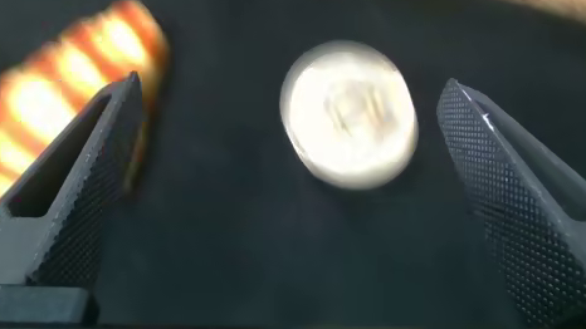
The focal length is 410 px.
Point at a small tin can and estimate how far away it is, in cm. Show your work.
Position in the image: (347, 113)
Edge pixels: (293, 143), (406, 87)
Size in pixels = √((406 − 293)² + (143 − 87)²) = 126 px
True size ≈ 6.4 cm
Depth = focal length × true size / size in pixels = 410 × 6.4 / 126 = 20.8 cm
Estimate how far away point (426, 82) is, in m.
0.244
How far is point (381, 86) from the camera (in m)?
0.210
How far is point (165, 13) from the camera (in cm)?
25.9
